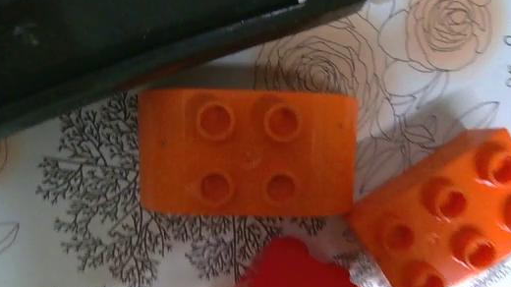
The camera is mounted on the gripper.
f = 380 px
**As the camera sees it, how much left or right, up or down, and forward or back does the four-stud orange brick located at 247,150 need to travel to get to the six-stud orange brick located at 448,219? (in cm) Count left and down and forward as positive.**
-5.3, +1.7, +0.5

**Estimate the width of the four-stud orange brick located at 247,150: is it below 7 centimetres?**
yes

